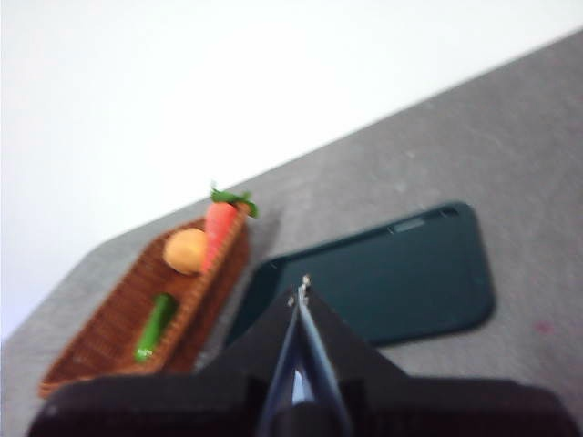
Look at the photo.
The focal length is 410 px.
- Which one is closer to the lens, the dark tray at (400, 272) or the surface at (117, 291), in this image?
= dark tray at (400, 272)
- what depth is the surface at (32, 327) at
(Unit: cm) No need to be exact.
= 81
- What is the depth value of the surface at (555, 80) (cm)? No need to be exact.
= 54
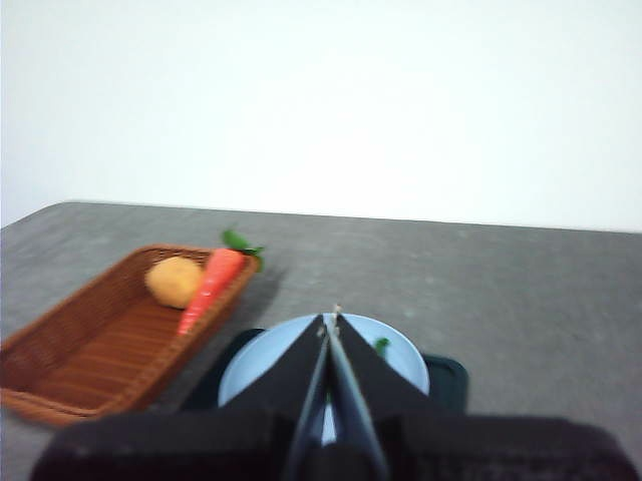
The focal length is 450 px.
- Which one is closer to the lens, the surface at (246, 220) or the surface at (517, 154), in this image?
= surface at (517, 154)
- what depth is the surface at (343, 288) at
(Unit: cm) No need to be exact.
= 63
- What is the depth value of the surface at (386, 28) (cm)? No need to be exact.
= 67
